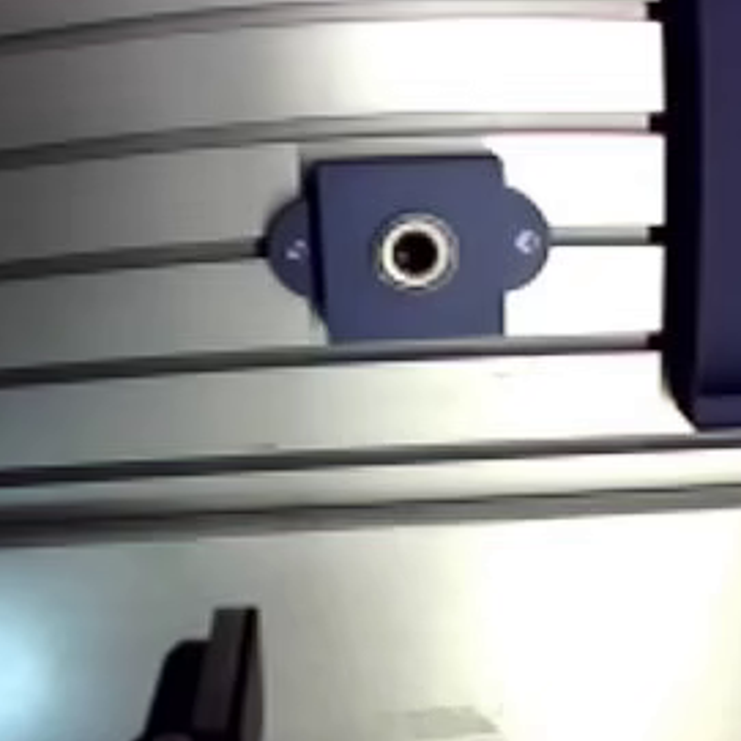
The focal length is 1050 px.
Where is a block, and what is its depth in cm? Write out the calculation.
Location: (356, 293)
Opposite edges: (269, 254), (548, 243)
Size in pixels = √((548 - 269)² + (254 - 243)²) = 279 px
Physical size ≈ 11.7 cm
Depth = focal length · physical size / size in pixels = 1050 · 11.7 / 279 = 44.0 cm
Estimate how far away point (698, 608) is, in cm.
51.1
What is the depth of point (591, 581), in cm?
50.3
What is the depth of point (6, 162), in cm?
42.4
